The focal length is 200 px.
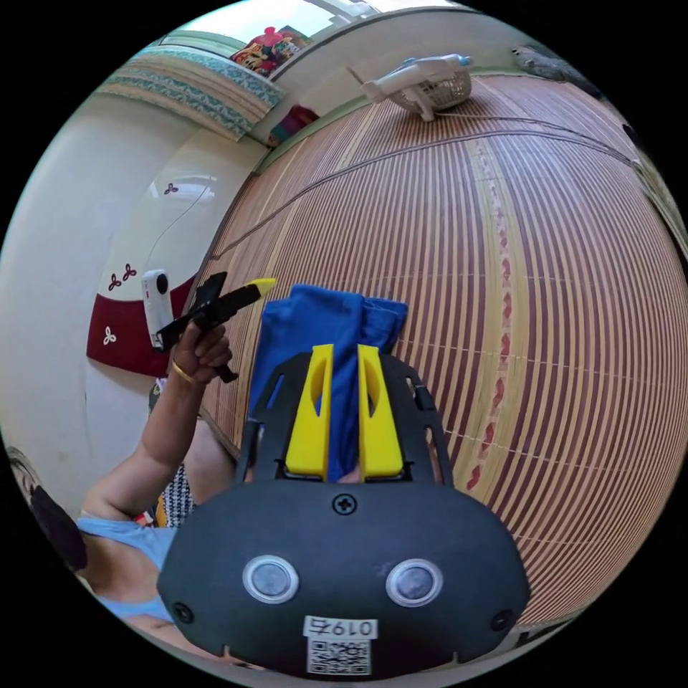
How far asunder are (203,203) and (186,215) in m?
0.16

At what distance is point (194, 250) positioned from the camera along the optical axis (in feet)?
3.59

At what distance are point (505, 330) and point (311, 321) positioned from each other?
0.850 ft

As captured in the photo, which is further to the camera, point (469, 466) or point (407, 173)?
point (407, 173)

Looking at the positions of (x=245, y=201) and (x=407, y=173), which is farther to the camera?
(x=245, y=201)

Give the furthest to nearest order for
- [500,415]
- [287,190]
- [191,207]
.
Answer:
[191,207] > [287,190] > [500,415]

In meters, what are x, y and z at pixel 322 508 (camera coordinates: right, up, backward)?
(-0.006, -0.042, -0.044)

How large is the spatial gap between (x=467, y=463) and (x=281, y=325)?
0.35 meters

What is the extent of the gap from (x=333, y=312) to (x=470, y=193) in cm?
29.3

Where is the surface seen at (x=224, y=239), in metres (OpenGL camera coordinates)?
(-0.848, 0.784, -1.135)

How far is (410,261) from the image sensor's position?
0.27 meters

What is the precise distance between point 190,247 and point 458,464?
1.75 meters

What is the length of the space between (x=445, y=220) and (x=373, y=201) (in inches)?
6.89

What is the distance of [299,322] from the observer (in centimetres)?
31.7

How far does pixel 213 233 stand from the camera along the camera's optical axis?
1162 mm

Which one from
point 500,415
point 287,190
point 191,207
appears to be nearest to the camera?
point 500,415

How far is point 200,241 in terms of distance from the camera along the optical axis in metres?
1.11

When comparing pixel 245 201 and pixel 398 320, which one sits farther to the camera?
pixel 245 201

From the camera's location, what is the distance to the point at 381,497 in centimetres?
4.6

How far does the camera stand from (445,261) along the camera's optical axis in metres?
0.24

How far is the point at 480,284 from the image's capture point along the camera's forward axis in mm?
205

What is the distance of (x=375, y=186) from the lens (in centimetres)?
35.0

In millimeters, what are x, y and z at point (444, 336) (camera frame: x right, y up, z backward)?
(120, 19, -226)
